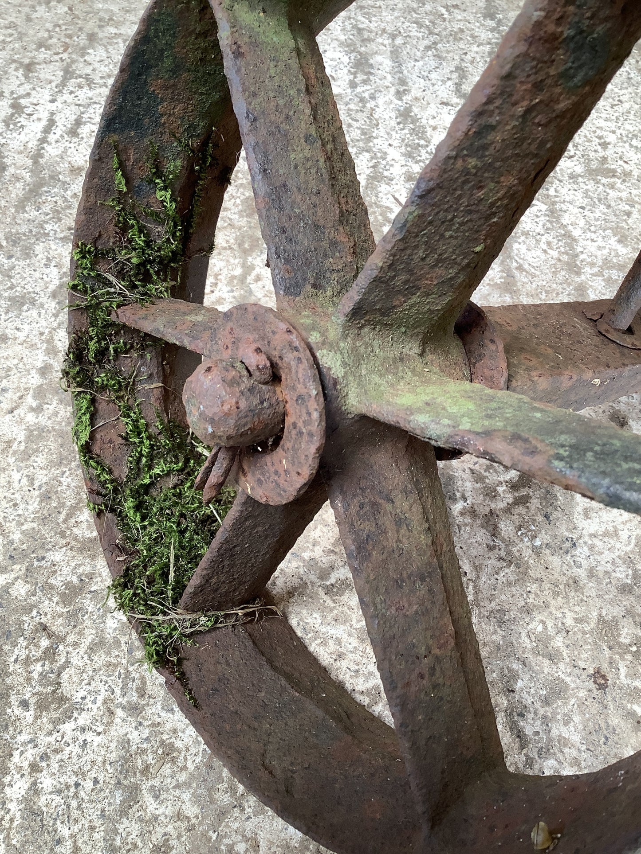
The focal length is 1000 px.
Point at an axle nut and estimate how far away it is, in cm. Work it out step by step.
Pixel: (232, 405)
Edges: (185, 384), (282, 427)
Size in the image = sqrt((282 - 185)^2 + (427 - 384)^2) = 106 px
Physical size: about 3.4 cm
Depth = focal length * physical size / size in the image = 1000 * 3.4 / 106 = 32.1 cm
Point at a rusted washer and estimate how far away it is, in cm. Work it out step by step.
Pixel: (298, 399)
Edges: (257, 306), (295, 497)
Size in the image = sqrt((295 - 257)^2 + (497 - 306)^2) = 195 px
Physical size: about 6.3 cm
Depth = focal length * physical size / size in the image = 1000 * 6.3 / 195 = 32.3 cm
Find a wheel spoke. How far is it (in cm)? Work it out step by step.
Pixel: (416, 611)
Edges: (368, 427), (454, 799)
Size in the image = sqrt((454 - 368)^2 + (799 - 427)^2) = 382 px
Physical size: about 13.1 cm
Depth = focal length * physical size / size in the image = 1000 * 13.1 / 382 = 34.3 cm
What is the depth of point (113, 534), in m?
0.437
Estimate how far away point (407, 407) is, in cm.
31.3
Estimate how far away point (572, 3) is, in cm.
25.9
